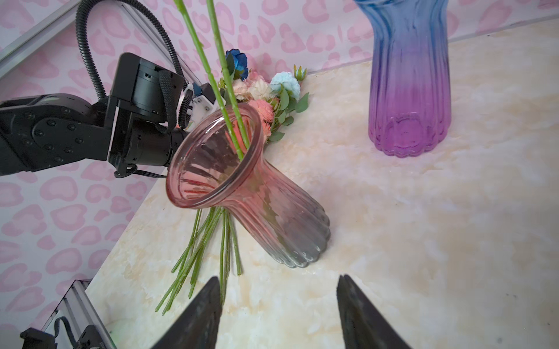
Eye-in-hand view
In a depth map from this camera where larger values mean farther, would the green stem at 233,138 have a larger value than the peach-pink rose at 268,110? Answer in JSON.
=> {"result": "no"}
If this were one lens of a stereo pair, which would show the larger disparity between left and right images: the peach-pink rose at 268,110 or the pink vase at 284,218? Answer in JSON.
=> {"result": "the pink vase"}
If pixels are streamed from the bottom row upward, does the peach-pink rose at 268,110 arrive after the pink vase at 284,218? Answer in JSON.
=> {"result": "yes"}
